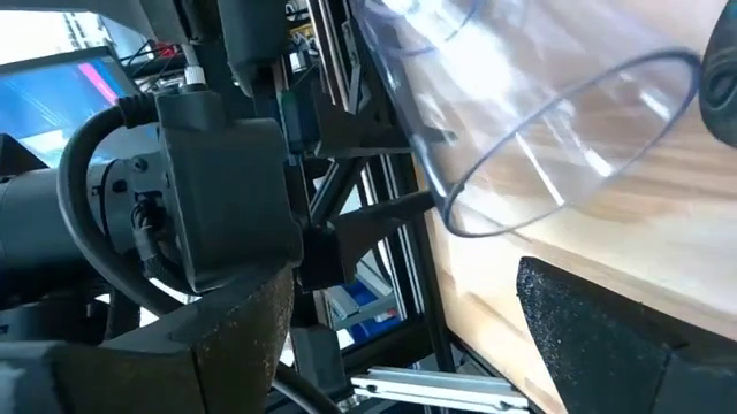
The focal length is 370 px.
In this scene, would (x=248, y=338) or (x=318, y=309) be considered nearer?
(x=248, y=338)

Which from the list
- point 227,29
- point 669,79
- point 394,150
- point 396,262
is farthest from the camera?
point 396,262

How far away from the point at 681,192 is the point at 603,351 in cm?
9.4

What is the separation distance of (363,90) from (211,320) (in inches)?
10.94

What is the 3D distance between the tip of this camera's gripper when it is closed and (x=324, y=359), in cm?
7.7

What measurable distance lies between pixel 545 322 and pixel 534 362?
0.193 m

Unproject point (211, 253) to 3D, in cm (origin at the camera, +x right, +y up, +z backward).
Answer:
(-4.5, -1.3, -10.5)

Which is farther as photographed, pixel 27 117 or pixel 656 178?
pixel 27 117

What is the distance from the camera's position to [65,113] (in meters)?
0.654

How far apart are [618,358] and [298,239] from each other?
86mm

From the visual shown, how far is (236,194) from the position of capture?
0.108 m

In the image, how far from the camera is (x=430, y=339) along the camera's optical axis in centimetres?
38.0

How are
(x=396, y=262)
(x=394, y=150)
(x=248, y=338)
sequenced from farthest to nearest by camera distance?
(x=396, y=262) > (x=394, y=150) > (x=248, y=338)

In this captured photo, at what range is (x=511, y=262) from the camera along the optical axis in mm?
240

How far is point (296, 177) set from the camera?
6.46 inches

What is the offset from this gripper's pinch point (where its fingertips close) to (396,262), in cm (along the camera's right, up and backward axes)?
(1.6, -3.7, -27.1)

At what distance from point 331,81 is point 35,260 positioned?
0.867 feet

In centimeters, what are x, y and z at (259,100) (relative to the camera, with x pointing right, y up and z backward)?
(-4.8, 4.7, -16.2)

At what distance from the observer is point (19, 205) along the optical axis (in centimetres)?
13.8

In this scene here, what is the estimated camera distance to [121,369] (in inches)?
1.64

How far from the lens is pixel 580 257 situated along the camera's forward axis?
18.4 centimetres

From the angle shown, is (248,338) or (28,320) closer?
(248,338)

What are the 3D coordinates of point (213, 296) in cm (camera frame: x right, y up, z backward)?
(-3.2, -1.8, -7.6)

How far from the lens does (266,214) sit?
0.112 m

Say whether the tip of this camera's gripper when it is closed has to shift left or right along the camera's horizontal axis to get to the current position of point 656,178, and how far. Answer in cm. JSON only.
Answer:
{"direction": "right", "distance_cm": 9.6}

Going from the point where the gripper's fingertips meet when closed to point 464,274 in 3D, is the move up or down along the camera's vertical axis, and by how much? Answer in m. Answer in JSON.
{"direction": "down", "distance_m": 0.035}
